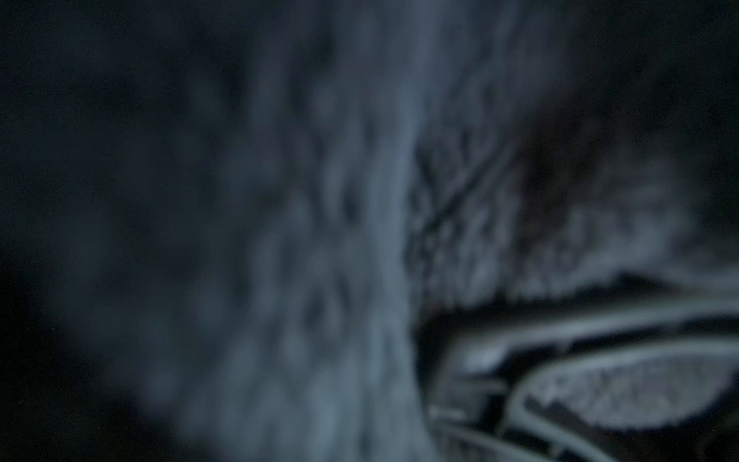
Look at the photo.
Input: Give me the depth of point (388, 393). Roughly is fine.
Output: 4 centimetres.
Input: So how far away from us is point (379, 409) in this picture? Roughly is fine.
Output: 3 centimetres.
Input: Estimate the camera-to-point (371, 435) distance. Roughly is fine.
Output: 5 centimetres.
